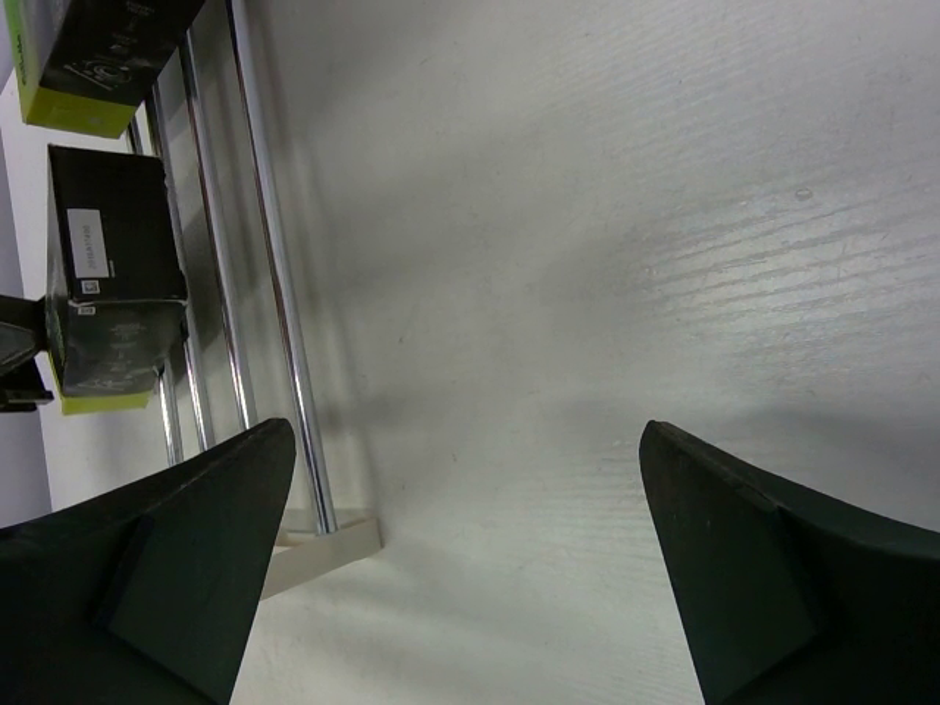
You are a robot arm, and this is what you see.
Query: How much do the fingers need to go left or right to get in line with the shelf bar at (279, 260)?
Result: 3.4 inches to the left
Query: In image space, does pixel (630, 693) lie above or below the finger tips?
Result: below
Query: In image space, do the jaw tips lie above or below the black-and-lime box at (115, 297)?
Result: below
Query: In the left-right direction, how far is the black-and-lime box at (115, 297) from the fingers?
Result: 6.8 inches to the left
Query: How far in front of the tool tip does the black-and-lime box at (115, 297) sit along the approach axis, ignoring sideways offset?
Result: 4.9 inches
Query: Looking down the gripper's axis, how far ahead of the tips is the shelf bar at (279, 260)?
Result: 5.2 inches
